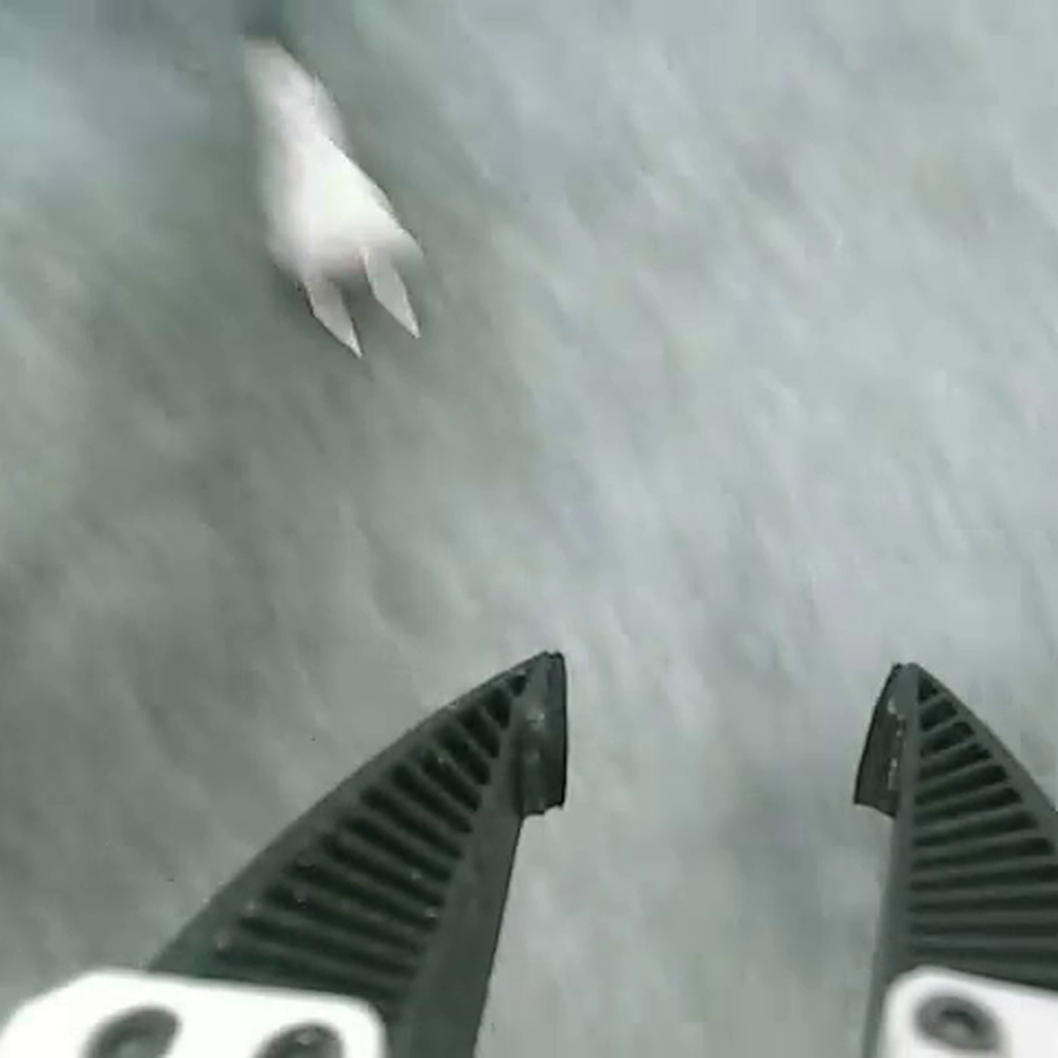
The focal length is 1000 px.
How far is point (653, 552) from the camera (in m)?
0.217
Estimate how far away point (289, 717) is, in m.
0.198
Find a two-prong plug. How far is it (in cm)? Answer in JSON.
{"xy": [327, 210], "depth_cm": 22.1}
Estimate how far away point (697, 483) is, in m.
0.222
